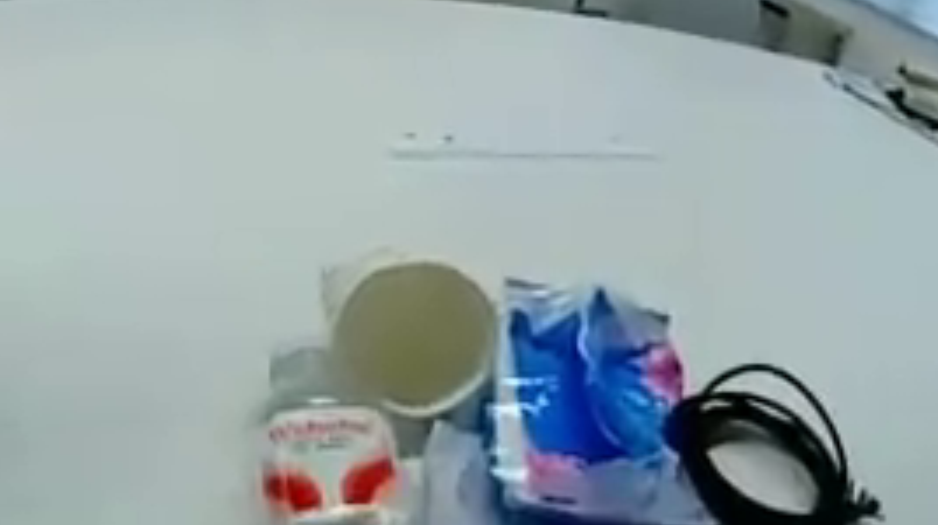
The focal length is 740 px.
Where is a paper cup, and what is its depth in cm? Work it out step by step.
Position in the image: (407, 320)
Opposite edges: (409, 257), (409, 418)
Span in the image = 418 - 257 = 161 px
Actual span ≈ 6.9 cm
Distance from the camera = focal length · actual span / span in the image = 740 · 6.9 / 161 = 31.7 cm
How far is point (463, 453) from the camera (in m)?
0.316
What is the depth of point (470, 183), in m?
0.573
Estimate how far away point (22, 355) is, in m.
0.335
